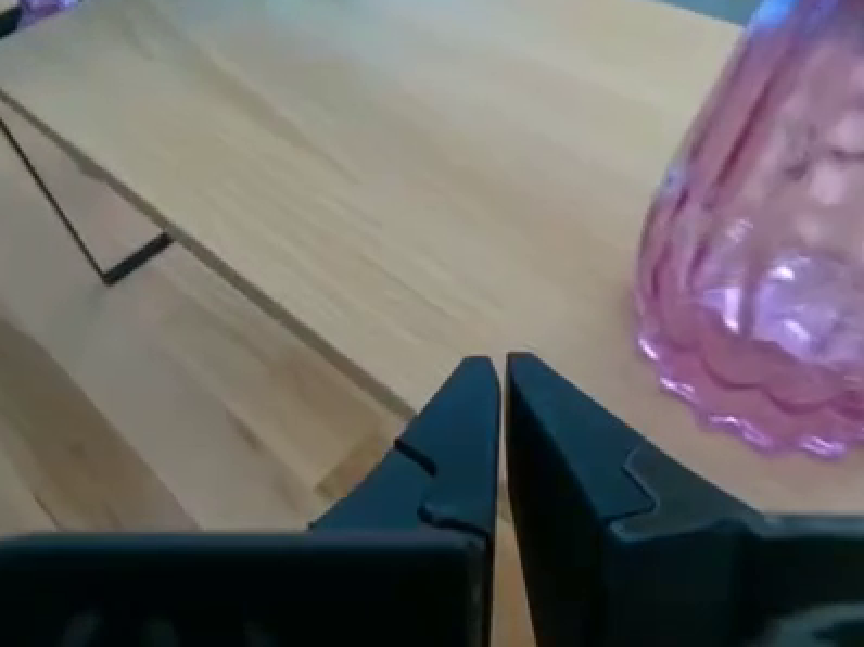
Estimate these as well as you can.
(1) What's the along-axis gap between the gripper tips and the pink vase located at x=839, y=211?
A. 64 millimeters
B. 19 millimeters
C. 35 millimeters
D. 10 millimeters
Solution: C. 35 millimeters
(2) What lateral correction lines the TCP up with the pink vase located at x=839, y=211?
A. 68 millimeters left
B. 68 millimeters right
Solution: B. 68 millimeters right
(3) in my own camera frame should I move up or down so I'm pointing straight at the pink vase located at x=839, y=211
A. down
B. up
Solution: B. up
